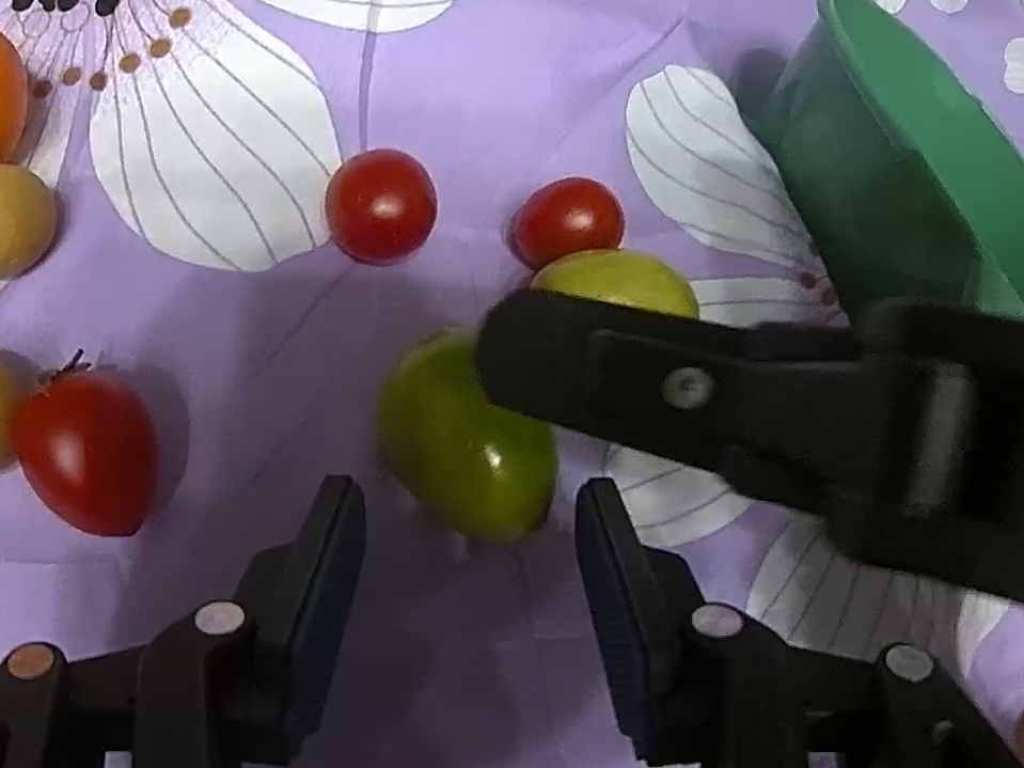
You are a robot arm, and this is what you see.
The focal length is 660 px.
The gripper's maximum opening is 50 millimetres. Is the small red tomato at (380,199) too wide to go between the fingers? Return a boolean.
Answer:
False
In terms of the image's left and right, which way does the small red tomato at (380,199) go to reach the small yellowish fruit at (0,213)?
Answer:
left
